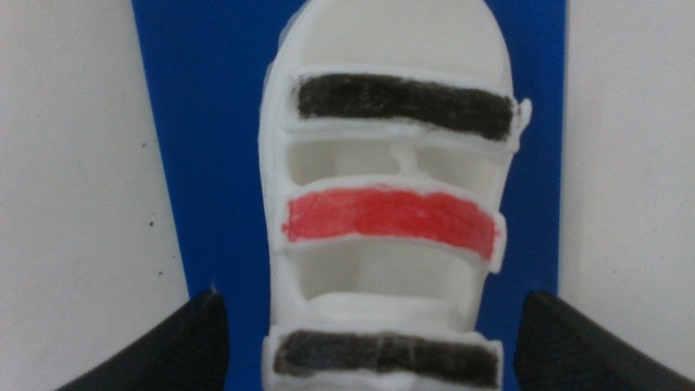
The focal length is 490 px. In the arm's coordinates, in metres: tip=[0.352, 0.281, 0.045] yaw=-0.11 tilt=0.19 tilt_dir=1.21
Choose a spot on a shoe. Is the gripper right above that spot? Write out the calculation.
Shoe: pixel (392, 217)
Spot straight below the gripper: (369, 300)
Offset right in the picture ≈ -0.001 m
Offset up in the picture ≈ 0.032 m
Picture right, in the arm's axes = (cos(yaw), sin(yaw)) = (cos(-0.11), sin(-0.11)) = (0.994, -0.110)
Picture up, in the arm's axes = (-sin(yaw), cos(yaw)) = (0.110, 0.994)
Move = offset right × picture right + offset up × picture up = -0.001 × (0.994, -0.110) + 0.032 × (0.110, 0.994) = (0.003, 0.032) m
New position = tip + move = (0.352, 0.281) + (0.003, 0.032) = (0.355, 0.313) m
Length of the move = √(0.003² + 0.032²) = 0.032 m
Lined up (within 0.02 m)? 0.032 ≥ 0.02, so no
